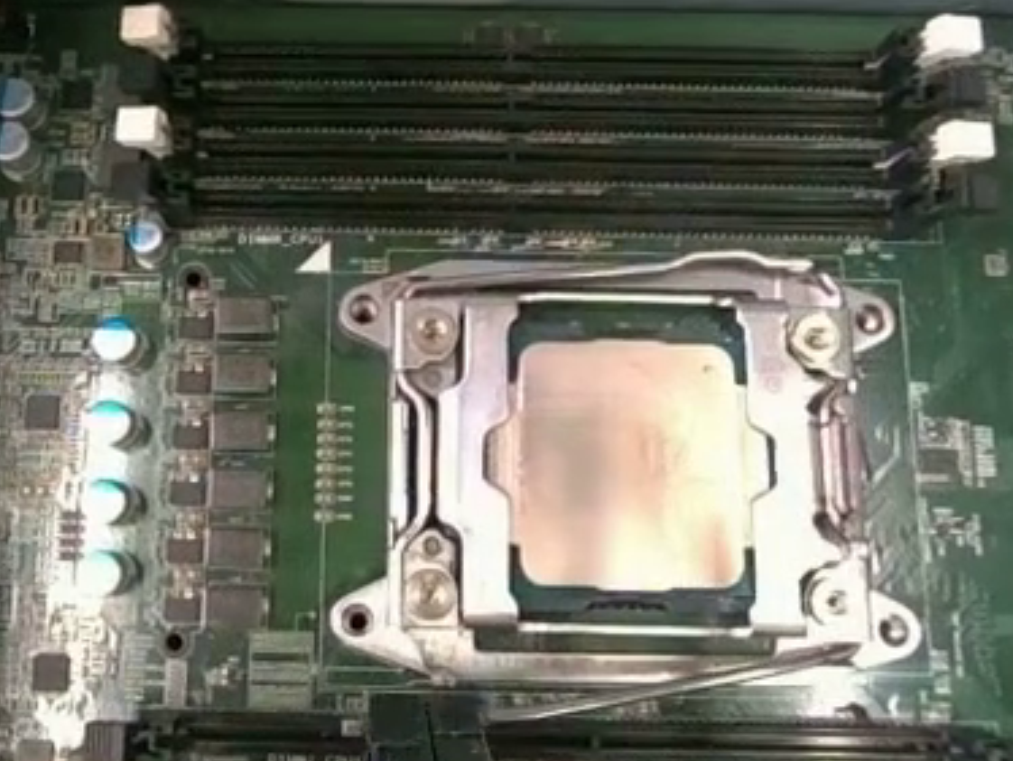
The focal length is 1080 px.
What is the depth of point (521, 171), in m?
0.20
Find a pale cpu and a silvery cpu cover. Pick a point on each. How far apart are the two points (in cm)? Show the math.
Pale cpu: pixel (621, 461), depth ≈ 18.7 cm
Silvery cpu cover: pixel (450, 486), depth ≈ 18.9 cm
Offset in the image plane ≈ 3.0 cm
Depth offset = 18.9 - 18.7 = 0.2 cm
Straight-line distance = sqrt(offset in the image plane^2 + depth offset^2) = sqrt(3.0^2 + 0.2^2) = 3.0 cm
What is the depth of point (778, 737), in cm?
18.2
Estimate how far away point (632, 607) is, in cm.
18.5
